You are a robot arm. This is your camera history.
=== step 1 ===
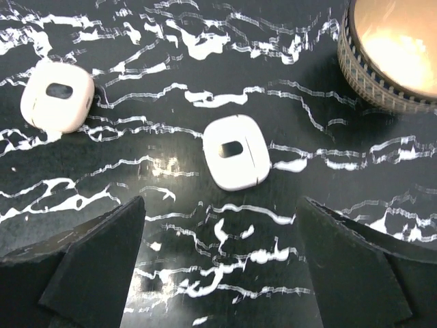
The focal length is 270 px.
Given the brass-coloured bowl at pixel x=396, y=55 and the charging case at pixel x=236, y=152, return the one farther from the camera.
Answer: the brass-coloured bowl
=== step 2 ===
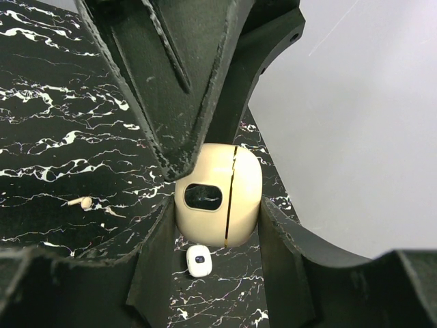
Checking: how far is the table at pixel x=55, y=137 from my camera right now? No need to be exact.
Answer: ~17 inches
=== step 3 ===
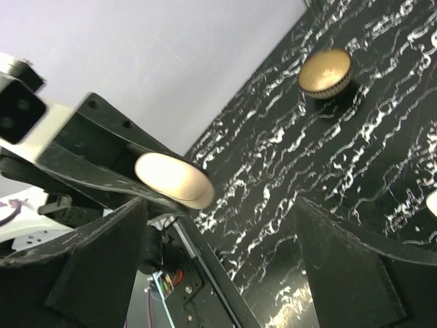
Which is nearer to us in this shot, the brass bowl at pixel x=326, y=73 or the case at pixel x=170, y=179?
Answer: the case
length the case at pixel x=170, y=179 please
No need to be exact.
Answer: ~2 inches
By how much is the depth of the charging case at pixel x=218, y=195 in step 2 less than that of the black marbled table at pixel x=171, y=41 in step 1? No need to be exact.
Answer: 4 inches
